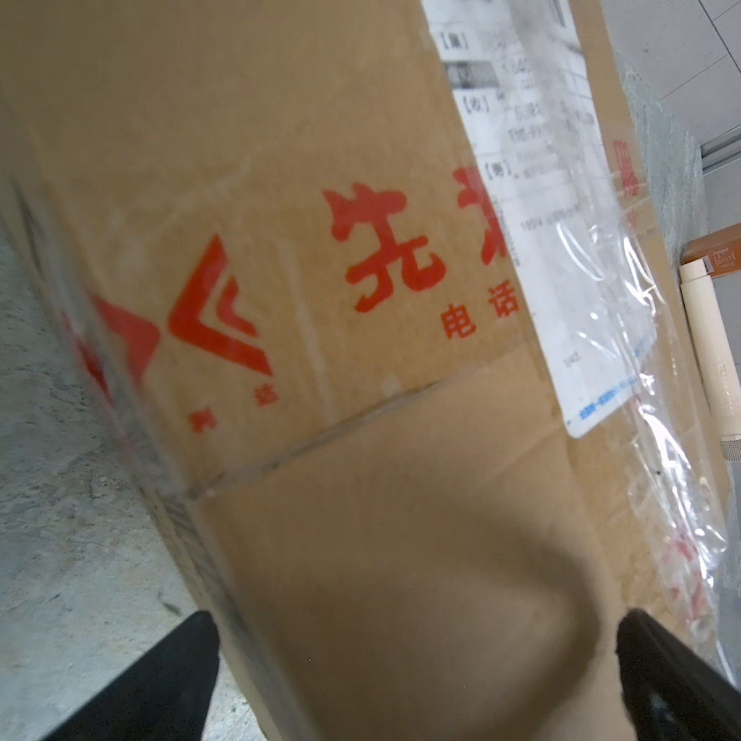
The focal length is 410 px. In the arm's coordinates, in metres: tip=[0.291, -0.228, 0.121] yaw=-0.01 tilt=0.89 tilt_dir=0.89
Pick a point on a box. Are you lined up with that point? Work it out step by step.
Box: pixel (228, 163)
Spot straight below the gripper: (412, 635)
Error right in the picture ≈ -0.050 m
Error up in the picture ≈ 0.079 m
Picture right, in the arm's axes = (cos(yaw), sin(yaw)) = (cos(-0.01), sin(-0.01)) = (1.000, -0.010)
Picture up, in the arm's axes = (-sin(yaw), cos(yaw)) = (0.010, 1.000)
Move = error right · picture right + error up · picture up = -0.050 · (1.000, -0.010) + 0.079 · (0.010, 1.000) = (-0.049, 0.080) m
New position = tip + move = (0.291, -0.228) + (-0.049, 0.080) = (0.242, -0.148) m
Distance to move = √((-0.049)² + 0.080²) = 0.094 m
Lined up (within 0.02 m)? 0.094 ≥ 0.02, so no
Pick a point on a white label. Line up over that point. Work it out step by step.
White label: pixel (533, 189)
Spot straight below the gripper: (412, 635)
Error right in the picture ≈ 0.017 m
Error up in the picture ≈ 0.099 m
Picture right, in the arm's axes = (cos(yaw), sin(yaw)) = (cos(-0.01), sin(-0.01)) = (1.000, -0.010)
Picture up, in the arm's axes = (-sin(yaw), cos(yaw)) = (0.010, 1.000)
Move = error right · picture right + error up · picture up = 0.017 · (1.000, -0.010) + 0.099 · (0.010, 1.000) = (0.018, 0.099) m
New position = tip + move = (0.291, -0.228) + (0.018, 0.099) = (0.309, -0.129) m
Distance to move = √(0.018² + 0.099²) = 0.101 m
Already lined up (within 0.02 m)? 0.101 ≥ 0.02, so no
